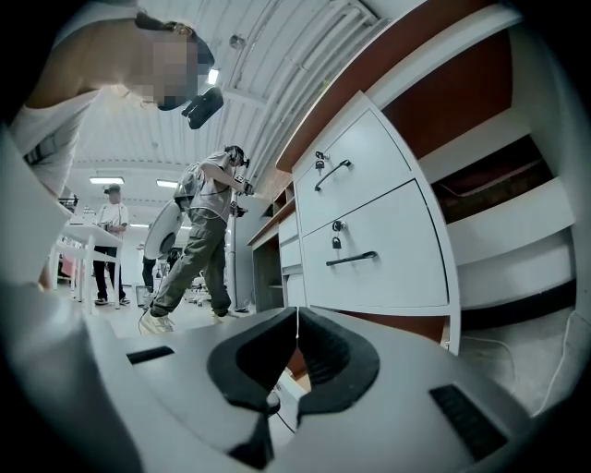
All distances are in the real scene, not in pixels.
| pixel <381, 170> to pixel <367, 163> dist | 36 mm. |
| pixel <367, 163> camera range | 225 mm. |
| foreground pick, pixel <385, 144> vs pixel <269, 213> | Pixel <385, 144>. |
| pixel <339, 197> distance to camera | 284 mm. |
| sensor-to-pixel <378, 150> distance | 203 mm. |
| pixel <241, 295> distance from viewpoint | 1450 mm. |
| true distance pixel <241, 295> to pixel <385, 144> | 1688 mm. |
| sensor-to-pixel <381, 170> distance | 200 mm. |
